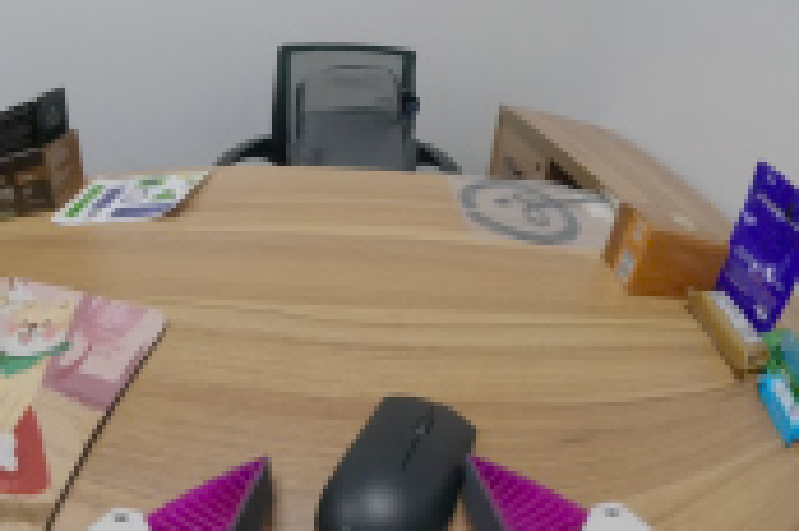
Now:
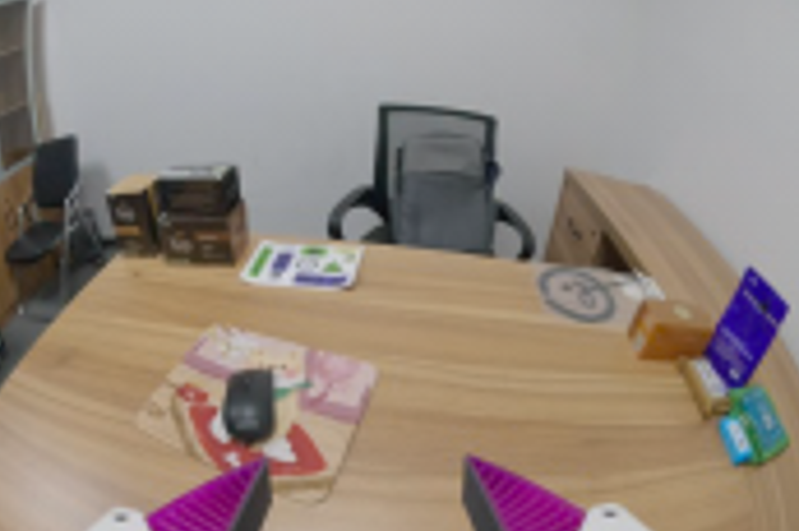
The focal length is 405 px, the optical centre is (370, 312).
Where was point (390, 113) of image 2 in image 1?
[291, 53]
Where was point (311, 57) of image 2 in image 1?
[215, 12]
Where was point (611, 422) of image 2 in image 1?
[605, 395]
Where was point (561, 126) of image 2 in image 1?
[495, 70]
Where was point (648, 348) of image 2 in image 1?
[639, 275]
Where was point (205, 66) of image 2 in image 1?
[109, 35]
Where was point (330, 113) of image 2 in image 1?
[234, 68]
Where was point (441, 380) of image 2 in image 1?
[272, 332]
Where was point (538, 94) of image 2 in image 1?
[467, 35]
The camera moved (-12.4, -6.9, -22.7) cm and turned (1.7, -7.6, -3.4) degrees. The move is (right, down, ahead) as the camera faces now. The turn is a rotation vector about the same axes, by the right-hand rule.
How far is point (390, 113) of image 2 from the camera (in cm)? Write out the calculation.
Same point in image 1: (291, 53)
Lens distortion: too large to triangulate
Estimated depth ~ 129.5 cm
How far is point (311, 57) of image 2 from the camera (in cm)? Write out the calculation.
Same point in image 1: (215, 12)
Lens distortion: too large to triangulate
Estimated depth ~ 149.0 cm
